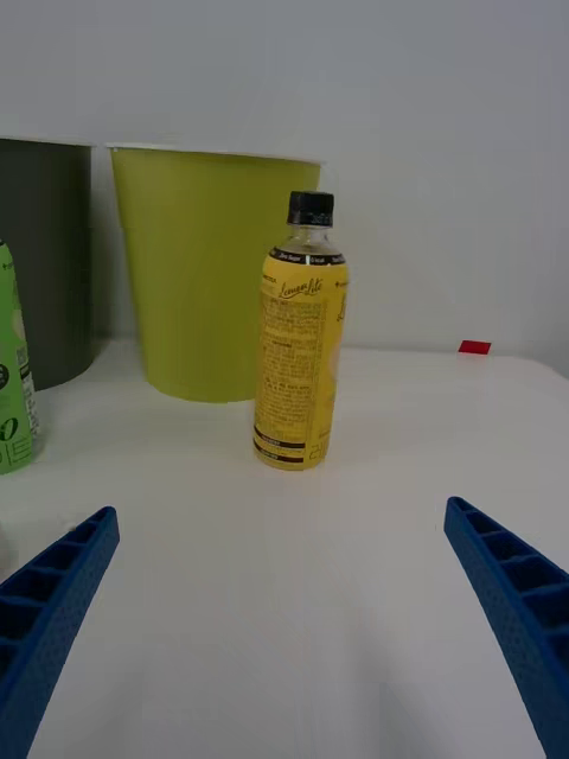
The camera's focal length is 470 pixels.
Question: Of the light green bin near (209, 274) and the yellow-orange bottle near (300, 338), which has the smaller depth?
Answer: the yellow-orange bottle

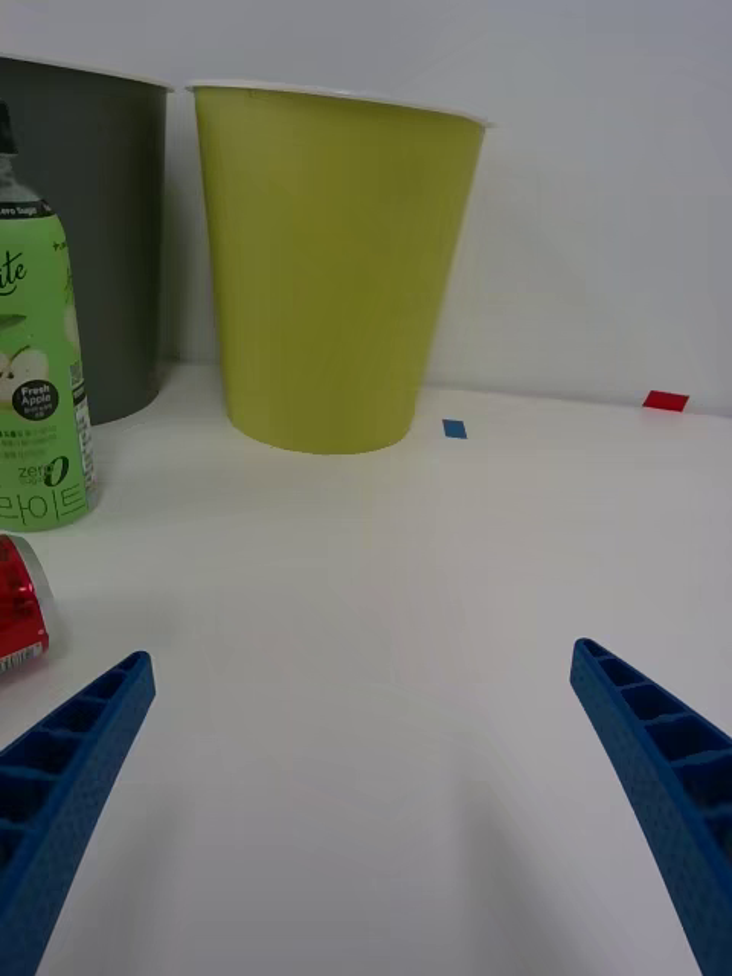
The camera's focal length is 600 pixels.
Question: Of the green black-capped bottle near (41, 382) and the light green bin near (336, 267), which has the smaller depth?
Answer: the green black-capped bottle

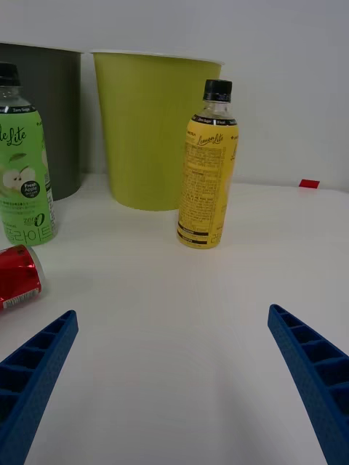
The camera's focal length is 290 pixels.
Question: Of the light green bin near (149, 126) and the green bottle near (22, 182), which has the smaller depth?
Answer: the green bottle

